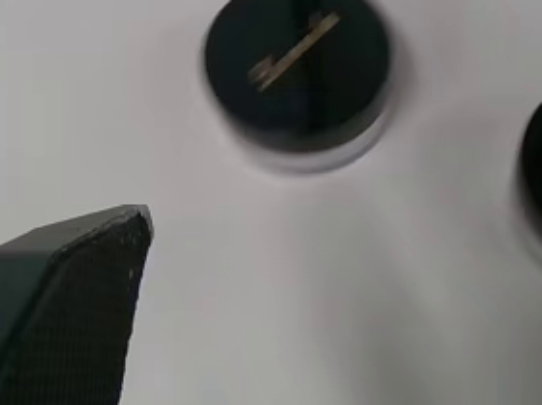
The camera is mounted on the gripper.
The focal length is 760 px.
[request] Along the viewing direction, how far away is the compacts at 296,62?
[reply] 198 mm
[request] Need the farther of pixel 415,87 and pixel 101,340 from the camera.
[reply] pixel 415,87
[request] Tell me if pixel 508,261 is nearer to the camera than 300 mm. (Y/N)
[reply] Y
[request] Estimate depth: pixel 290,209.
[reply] 205 mm
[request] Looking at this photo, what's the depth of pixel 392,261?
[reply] 194 mm
